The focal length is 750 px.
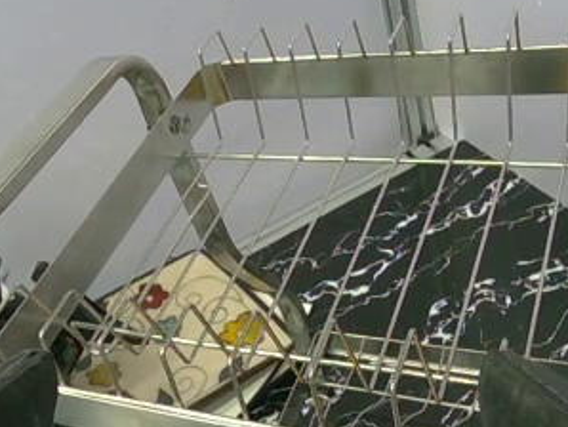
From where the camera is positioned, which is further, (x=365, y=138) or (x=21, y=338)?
(x=365, y=138)

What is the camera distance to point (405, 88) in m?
0.438

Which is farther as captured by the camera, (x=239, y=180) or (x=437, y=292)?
(x=239, y=180)

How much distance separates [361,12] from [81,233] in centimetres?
61.7

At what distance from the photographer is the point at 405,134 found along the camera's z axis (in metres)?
1.024

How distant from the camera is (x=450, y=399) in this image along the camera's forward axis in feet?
2.222

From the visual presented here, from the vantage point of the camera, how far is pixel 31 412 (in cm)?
13.1

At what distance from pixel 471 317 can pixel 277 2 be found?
1.342ft

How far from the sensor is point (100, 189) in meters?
0.873

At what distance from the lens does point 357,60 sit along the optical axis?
43.8 centimetres

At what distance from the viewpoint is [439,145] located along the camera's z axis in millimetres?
1002

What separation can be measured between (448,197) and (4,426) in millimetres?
813

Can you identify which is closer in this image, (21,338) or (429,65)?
(21,338)

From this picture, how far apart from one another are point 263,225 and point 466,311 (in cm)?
34.1

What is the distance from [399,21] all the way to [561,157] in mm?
262

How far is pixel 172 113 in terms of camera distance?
1.495ft

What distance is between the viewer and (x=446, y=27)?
0.876m

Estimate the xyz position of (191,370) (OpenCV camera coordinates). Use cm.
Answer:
(-9.2, 15.6, 73.2)

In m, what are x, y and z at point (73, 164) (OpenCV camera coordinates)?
(-0.238, -0.054, 0.844)

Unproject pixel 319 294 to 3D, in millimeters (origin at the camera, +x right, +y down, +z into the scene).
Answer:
(39, 90, 823)

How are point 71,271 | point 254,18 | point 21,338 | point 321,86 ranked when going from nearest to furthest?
point 21,338, point 71,271, point 321,86, point 254,18

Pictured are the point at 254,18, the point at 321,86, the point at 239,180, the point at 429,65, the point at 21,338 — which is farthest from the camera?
the point at 239,180

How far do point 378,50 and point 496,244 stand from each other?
29.7 centimetres
